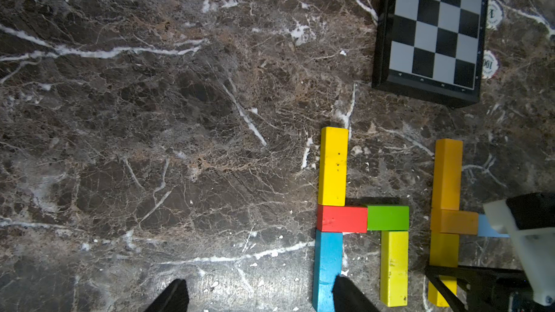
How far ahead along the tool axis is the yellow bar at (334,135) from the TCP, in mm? 180
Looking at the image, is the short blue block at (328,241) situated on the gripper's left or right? right
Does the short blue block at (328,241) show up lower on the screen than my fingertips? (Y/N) N
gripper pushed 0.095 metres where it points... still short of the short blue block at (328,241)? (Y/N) Y
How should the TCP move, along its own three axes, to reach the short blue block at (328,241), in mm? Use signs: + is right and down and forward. (85, 94, 122)
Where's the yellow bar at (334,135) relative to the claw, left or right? right
